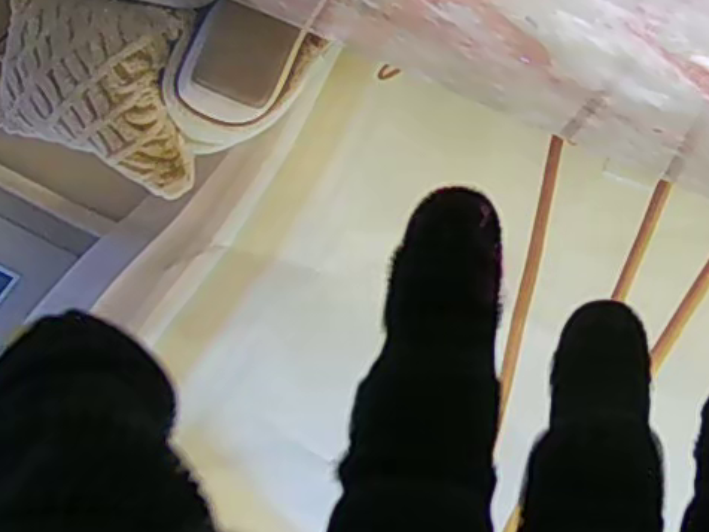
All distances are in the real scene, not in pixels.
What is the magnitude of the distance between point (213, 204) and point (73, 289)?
13.3cm

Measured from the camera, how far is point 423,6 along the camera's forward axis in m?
0.463

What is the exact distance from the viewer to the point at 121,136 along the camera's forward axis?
78.5cm

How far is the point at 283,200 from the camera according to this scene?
753mm

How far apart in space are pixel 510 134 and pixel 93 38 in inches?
15.54

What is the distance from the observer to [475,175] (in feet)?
2.207

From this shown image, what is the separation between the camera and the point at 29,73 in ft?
2.681

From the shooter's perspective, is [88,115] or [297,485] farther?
[88,115]

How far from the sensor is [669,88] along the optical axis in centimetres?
36.7

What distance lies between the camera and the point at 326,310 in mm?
704

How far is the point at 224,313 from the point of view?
0.726 metres

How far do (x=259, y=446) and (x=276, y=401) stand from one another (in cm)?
3.7

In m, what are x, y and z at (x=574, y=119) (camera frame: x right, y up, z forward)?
(0.152, 0.101, 0.547)

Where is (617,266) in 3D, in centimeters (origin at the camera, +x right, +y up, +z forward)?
(20.1, 0.1, 59.8)

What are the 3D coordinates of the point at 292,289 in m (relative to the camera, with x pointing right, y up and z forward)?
(-0.047, -0.020, 0.721)

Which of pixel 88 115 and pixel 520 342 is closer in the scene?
pixel 520 342

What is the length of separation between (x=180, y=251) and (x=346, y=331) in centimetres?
16.8

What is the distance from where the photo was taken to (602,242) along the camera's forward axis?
0.607 m

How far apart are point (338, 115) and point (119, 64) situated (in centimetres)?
20.5

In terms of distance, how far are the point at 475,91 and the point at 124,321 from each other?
344mm
